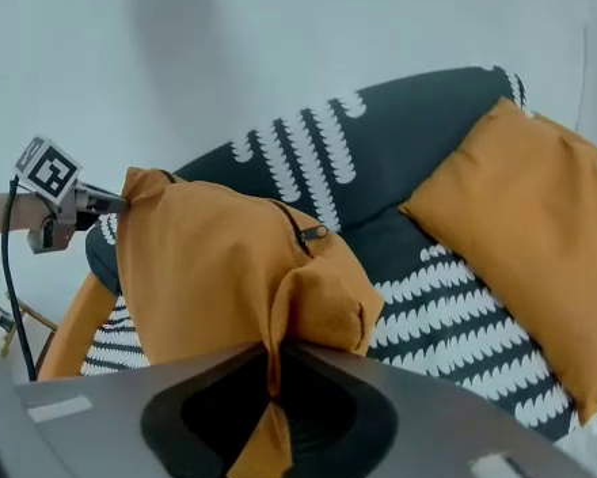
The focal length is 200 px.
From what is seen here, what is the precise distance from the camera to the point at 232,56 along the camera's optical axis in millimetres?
339

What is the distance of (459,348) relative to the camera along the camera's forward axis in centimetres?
24.3

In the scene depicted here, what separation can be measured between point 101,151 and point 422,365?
895mm

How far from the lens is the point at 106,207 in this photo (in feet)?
0.771

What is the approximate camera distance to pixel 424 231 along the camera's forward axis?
41.1 centimetres

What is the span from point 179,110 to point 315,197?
0.394 meters

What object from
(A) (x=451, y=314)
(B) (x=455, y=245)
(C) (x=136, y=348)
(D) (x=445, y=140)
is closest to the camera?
(A) (x=451, y=314)

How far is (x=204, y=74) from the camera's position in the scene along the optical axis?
1.161ft

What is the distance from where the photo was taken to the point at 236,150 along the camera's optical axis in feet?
1.463

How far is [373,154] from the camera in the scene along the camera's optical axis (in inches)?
16.50

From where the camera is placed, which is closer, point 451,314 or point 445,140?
point 451,314

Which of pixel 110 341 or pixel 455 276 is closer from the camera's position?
pixel 455 276

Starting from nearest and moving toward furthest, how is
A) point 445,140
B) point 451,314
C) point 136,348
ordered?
point 451,314 → point 445,140 → point 136,348

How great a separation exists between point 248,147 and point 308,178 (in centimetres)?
15.6

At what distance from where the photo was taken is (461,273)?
317 millimetres

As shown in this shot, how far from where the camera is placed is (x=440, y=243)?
0.371 m

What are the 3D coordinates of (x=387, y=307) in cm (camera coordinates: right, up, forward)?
(15.3, -11.6, 32.8)

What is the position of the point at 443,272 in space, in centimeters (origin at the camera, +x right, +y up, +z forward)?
(25.7, -5.7, 32.5)

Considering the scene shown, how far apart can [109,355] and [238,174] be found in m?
0.768

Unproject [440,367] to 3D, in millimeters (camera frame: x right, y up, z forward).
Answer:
(205, -179, 234)

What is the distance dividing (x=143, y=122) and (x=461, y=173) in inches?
28.80

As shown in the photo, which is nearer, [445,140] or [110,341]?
[445,140]

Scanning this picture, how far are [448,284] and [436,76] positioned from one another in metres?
0.444
